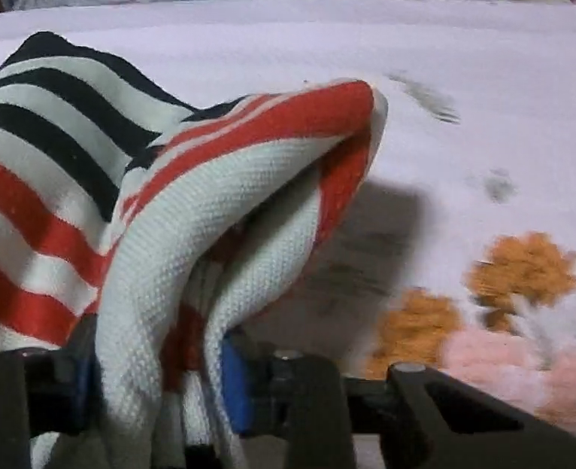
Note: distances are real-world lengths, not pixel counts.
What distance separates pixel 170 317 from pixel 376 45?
0.341m

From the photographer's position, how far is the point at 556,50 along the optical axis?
0.385 m

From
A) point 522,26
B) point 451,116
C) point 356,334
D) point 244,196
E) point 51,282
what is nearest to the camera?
point 244,196

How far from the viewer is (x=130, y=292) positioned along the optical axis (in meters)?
0.118

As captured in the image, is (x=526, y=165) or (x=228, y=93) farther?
(x=228, y=93)

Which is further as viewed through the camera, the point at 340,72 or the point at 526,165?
the point at 340,72

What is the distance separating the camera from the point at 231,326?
127mm

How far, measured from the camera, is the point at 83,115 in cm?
24.9

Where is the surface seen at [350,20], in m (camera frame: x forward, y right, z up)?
(0.436, 0.056, 0.173)

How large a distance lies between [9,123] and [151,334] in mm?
158

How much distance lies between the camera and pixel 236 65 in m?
0.404

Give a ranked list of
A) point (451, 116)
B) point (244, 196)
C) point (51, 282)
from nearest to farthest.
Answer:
point (244, 196), point (51, 282), point (451, 116)

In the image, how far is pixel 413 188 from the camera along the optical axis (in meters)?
0.314

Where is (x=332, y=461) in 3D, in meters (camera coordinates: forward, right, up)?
(0.067, 0.007, -0.029)

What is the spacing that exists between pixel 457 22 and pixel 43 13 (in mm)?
412

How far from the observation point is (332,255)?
0.290m

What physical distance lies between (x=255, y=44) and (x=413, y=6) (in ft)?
0.469

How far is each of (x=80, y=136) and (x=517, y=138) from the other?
25.9cm

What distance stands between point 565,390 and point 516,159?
14.7 cm

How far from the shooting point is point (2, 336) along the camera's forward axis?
183 mm

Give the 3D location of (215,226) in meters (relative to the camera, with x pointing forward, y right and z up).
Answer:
(0.127, -0.017, 0.002)

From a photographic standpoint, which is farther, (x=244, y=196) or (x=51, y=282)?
(x=51, y=282)

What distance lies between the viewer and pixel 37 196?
0.699 ft
